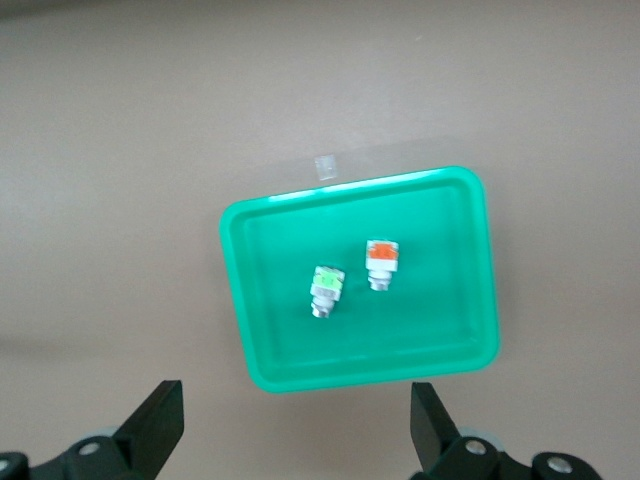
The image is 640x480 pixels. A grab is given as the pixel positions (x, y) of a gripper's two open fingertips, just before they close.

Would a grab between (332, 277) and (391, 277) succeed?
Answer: No

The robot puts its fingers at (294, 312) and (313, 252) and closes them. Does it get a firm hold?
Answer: No

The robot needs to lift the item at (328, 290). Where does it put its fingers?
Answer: [[305, 285], [346, 294]]

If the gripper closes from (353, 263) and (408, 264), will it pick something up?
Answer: Yes

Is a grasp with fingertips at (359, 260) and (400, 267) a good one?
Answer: Yes

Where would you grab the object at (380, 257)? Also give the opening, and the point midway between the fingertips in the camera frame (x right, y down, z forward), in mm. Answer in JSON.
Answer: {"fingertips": [[359, 262], [402, 263]], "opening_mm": 56, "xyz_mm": [75, 25, 508]}

